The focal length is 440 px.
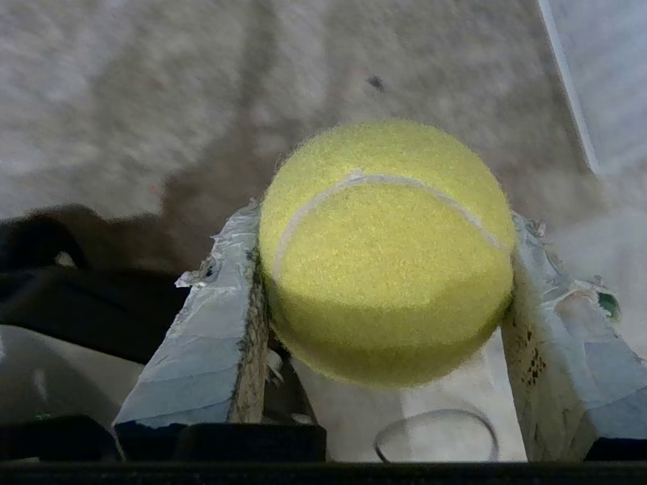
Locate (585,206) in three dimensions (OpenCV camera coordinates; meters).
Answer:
(0.343, -0.047, 0.555)

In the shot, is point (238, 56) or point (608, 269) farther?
point (608, 269)

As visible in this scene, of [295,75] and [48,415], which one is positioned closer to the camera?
[48,415]

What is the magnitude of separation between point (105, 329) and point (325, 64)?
0.336m

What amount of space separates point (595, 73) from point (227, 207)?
1.496 ft

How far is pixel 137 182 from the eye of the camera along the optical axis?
0.524 m

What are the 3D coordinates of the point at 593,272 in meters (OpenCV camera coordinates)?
(0.380, 0.042, 0.594)

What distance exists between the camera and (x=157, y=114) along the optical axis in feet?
1.607

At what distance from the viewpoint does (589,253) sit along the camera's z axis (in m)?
0.584

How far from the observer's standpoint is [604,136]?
0.514 m

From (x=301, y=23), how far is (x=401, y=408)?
574mm

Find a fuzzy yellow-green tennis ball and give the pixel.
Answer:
(385, 249)

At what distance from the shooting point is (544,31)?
0.461m

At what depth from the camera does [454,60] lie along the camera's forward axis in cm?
47.2

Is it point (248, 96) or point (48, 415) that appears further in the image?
point (248, 96)

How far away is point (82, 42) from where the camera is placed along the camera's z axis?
1.495 ft

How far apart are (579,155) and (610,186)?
0.067 metres

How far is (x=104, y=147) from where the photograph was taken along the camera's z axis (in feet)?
1.655
